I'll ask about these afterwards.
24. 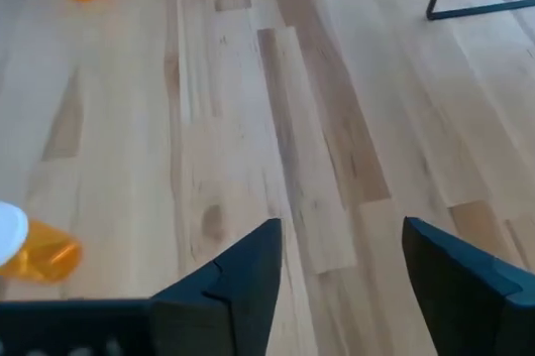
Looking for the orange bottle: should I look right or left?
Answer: left
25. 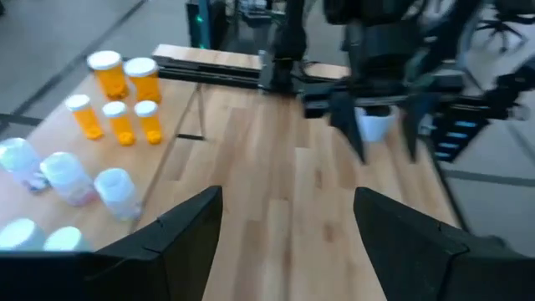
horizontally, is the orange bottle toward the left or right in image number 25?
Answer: left
